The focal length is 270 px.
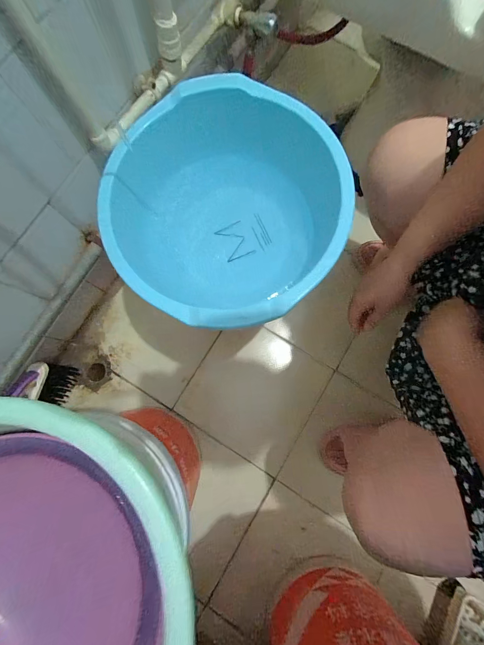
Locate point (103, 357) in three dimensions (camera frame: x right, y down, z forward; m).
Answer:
(-0.354, 0.090, 0.705)

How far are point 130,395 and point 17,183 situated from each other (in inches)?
18.99

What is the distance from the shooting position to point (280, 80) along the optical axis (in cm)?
89.4

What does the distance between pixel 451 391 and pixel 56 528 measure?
43.0 centimetres

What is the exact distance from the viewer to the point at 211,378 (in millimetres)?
712

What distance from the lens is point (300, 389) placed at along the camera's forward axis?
0.71 meters

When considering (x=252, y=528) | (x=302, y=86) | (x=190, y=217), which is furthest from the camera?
(x=302, y=86)

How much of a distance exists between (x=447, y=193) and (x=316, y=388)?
1.642 feet

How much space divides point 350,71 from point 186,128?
0.84 m

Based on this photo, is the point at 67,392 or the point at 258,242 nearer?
the point at 258,242

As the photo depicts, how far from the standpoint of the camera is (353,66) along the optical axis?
889 mm

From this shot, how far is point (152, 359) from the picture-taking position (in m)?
0.71

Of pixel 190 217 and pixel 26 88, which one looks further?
pixel 190 217

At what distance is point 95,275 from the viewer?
673 millimetres

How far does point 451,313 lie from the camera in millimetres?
356

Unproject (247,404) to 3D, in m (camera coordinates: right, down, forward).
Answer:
(0.014, 0.212, 0.712)

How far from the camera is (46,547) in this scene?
226 millimetres

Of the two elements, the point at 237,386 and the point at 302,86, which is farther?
the point at 302,86

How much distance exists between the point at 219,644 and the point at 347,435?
0.49 meters

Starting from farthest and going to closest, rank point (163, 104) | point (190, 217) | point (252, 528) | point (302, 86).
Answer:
point (302, 86) → point (252, 528) → point (190, 217) → point (163, 104)

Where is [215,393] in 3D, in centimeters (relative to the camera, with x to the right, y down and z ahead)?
(-6.8, 18.4, 71.1)

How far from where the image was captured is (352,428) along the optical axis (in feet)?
2.18

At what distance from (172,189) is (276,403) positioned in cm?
54.4
